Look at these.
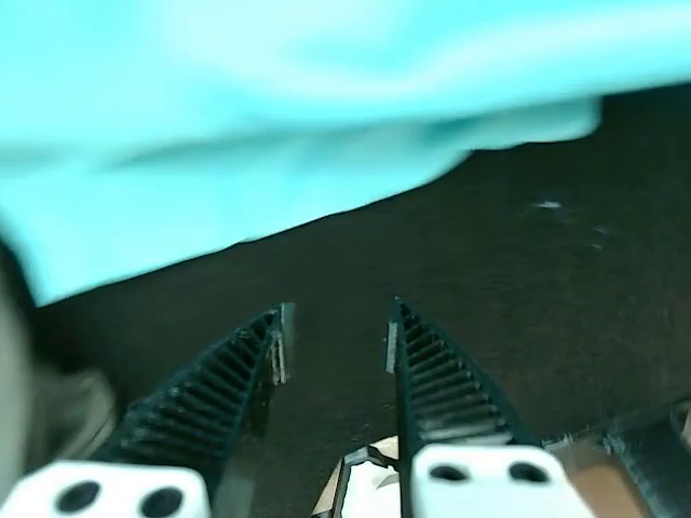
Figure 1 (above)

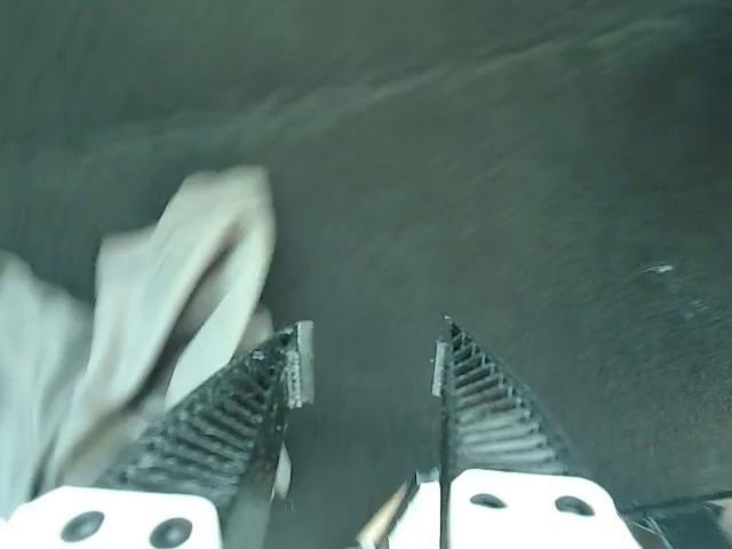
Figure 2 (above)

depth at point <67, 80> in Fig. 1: 14.6 cm
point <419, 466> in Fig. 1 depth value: 7.7 cm
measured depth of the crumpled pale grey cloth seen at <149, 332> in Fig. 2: 20.7 cm
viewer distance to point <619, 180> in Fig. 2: 24.0 cm
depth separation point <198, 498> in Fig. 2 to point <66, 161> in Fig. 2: 14.3 cm
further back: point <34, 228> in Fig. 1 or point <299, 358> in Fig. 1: point <299, 358> in Fig. 1
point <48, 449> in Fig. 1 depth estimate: 19.4 cm
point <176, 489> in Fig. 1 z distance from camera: 7.2 cm
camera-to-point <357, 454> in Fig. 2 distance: 28.1 cm
